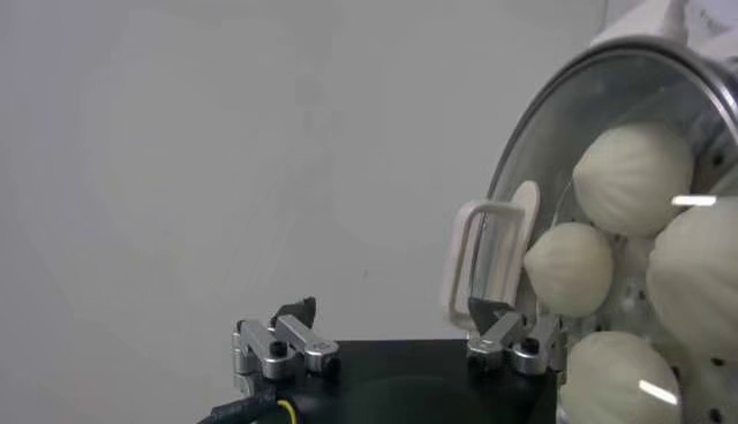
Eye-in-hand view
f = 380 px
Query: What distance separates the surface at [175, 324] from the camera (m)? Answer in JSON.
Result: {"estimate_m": 0.577}
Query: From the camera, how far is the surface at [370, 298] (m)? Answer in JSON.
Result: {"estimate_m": 0.599}
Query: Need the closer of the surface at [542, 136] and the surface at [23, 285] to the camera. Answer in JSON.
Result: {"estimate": "surface at [542, 136]"}
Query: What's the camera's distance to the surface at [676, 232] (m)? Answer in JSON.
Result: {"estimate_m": 0.182}
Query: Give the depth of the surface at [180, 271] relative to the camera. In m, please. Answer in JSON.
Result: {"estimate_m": 0.575}
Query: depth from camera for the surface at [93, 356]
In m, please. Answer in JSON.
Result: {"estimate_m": 0.567}
